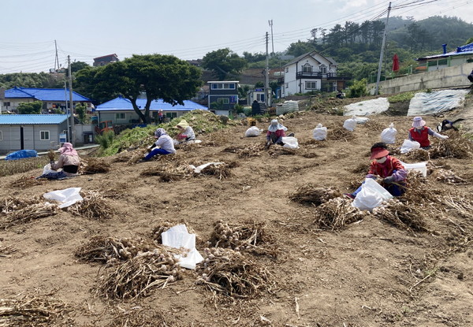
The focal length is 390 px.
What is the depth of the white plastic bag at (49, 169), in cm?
838.3
